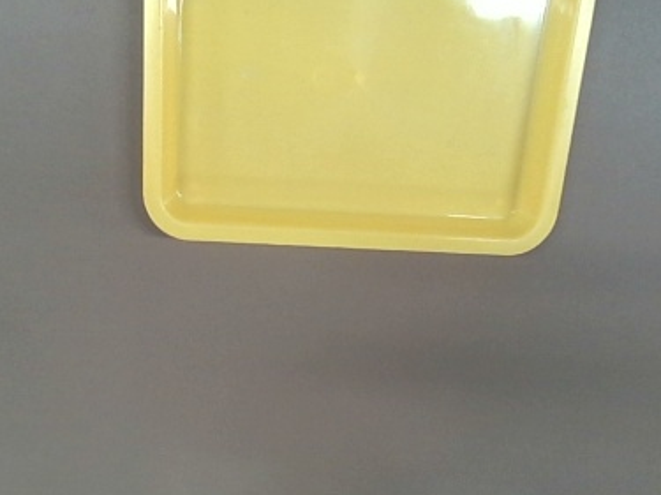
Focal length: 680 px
<question>Estimate the camera's range to the yellow tray at [372, 62]. Round it.</question>
<answer>The image puts the yellow tray at [372, 62] at a depth of 55 cm.</answer>
<question>Depth of point [432, 303] from the viewer? Round it.</question>
<answer>The range from the camera to point [432, 303] is 61 cm.</answer>
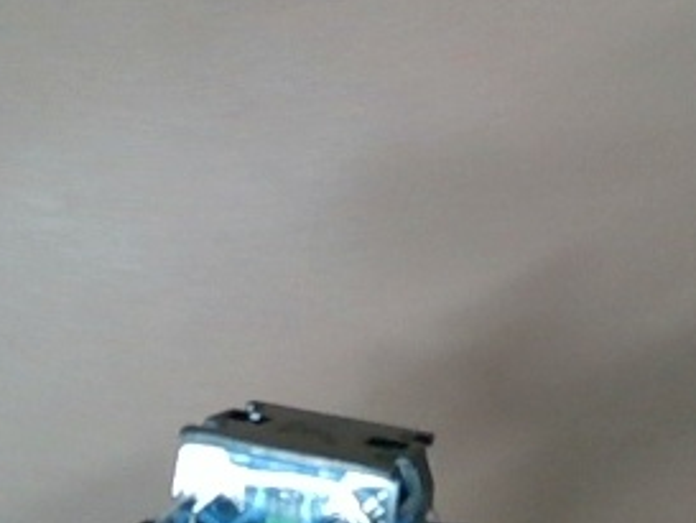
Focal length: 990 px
<question>Estimate the camera's range to point [8, 297]. Round it.</question>
<answer>The image puts point [8, 297] at a depth of 26 cm.</answer>
<question>Depth of point [312, 205] from the viewer? Round it.</question>
<answer>The range from the camera to point [312, 205] is 25 cm.</answer>
